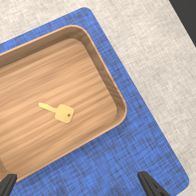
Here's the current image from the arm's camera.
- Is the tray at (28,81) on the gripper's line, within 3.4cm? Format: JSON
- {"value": false}
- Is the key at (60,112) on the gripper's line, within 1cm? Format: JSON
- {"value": false}
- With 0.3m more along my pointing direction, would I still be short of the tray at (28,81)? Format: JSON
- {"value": false}
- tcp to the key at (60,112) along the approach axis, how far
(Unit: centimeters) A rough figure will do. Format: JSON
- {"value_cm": 11}
